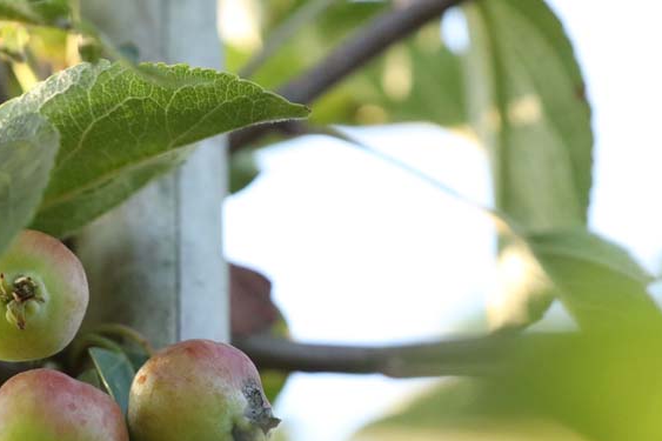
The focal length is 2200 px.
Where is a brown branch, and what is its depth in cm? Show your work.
Location: (382, 355)
Edges: (235, 345), (507, 353)
Apparent span = sqrt((507 - 235)^2 + (353 - 345)^2) = 272 px
Real span ≈ 7.3 cm
Depth = focal length * real span / apparent span = 2200 * 7.3 / 272 = 59.0 cm
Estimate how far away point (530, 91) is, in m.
0.723
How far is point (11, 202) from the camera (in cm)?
40.9
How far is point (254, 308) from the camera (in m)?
0.622
